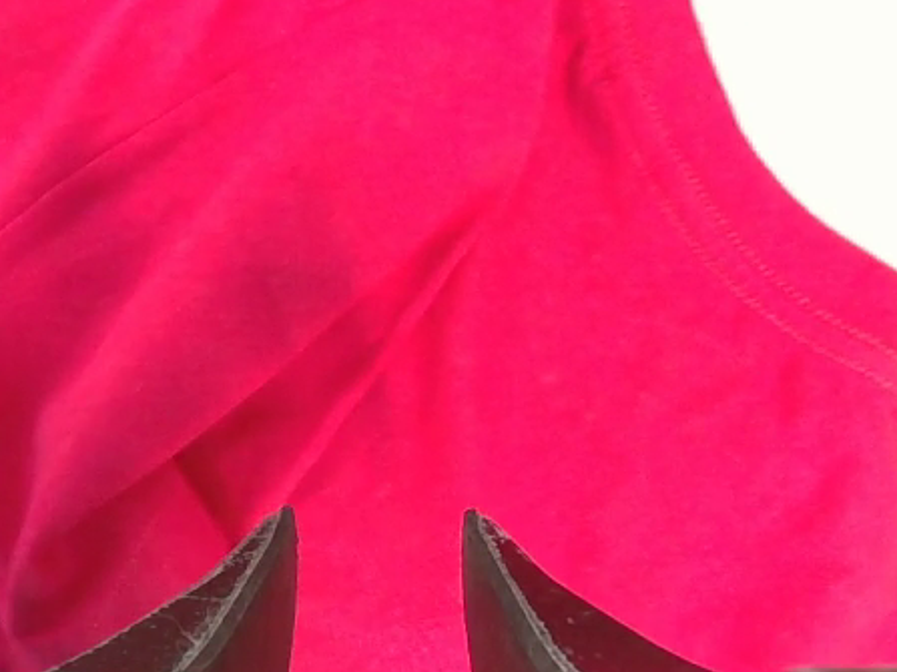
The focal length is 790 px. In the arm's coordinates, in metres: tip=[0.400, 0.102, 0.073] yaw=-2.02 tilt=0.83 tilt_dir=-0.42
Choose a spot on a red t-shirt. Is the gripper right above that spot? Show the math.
Red t-shirt: pixel (153, 243)
Spot straight below the gripper: (384, 496)
Error right in the picture ≈ -0.056 m
Error up in the picture ≈ 0.064 m
Picture right, in the arm's axes = (cos(yaw), sin(yaw)) = (cos(-2.02), sin(-2.02)) = (-0.434, -0.901)
Picture up, in the arm's axes = (-sin(yaw), cos(yaw)) = (0.901, -0.434)
Move = error right × picture right + error up × picture up = -0.056 × (-0.434, -0.901) + 0.064 × (0.901, -0.434) = (0.082, 0.023) m
New position = tip + move = (0.400, 0.102) + (0.082, 0.023) = (0.482, 0.125) m
Length of the move = √(0.082² + 0.023²) = 0.085 m
Lined up (within 0.02 m)? 0.085 ≥ 0.02, so no
